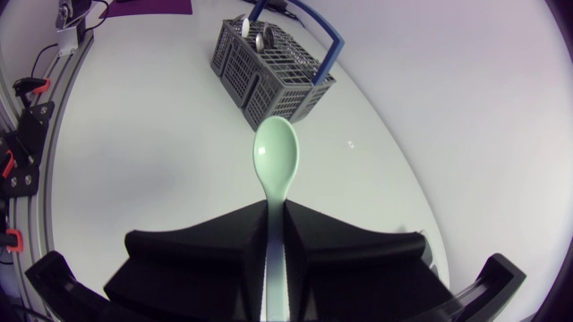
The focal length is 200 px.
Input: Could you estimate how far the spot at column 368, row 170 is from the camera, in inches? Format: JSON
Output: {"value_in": 18}
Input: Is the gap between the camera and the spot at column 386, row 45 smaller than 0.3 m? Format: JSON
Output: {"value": false}
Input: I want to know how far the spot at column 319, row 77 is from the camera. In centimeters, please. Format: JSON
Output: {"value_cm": 31}
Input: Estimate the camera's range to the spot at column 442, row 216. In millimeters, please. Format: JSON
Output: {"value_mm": 493}
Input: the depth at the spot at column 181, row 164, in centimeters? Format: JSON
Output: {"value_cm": 27}
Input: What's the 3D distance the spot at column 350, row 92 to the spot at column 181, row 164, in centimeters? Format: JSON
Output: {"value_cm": 59}
